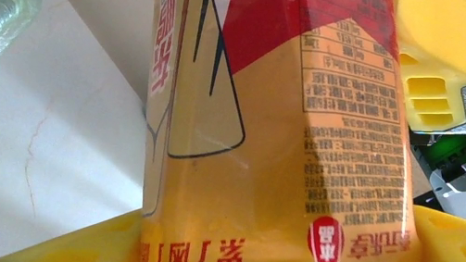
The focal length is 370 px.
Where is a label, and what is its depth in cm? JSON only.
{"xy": [275, 101], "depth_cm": 5.9}
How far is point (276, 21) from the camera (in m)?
0.063
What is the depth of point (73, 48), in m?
0.625
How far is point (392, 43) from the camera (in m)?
0.075
